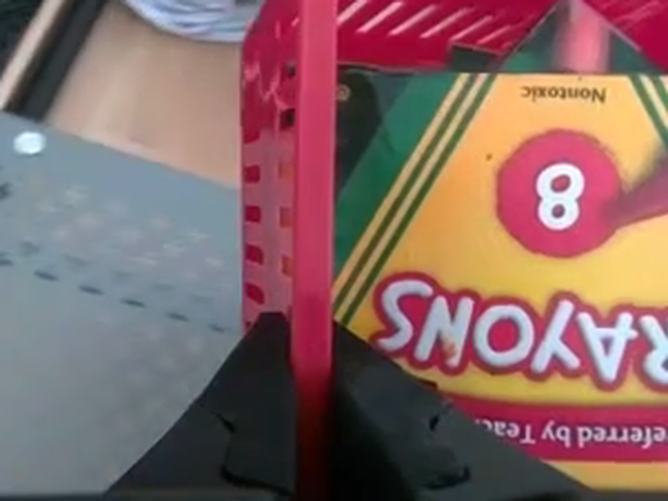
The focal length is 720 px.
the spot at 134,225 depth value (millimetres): 256
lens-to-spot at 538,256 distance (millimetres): 116
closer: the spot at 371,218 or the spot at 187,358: spot at 371,218
